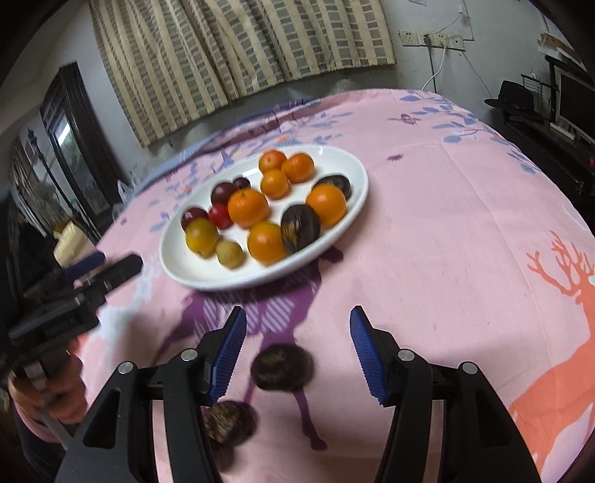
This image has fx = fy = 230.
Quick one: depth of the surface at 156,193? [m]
I'd estimate 0.497 meters.
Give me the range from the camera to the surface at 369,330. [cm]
Somewhere near 9.2 centimeters.
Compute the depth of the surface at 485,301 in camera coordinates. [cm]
Roughly 12.1 centimeters.
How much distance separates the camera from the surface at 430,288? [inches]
5.8 inches.
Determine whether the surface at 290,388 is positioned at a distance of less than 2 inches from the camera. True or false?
False.
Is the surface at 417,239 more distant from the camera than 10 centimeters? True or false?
True.
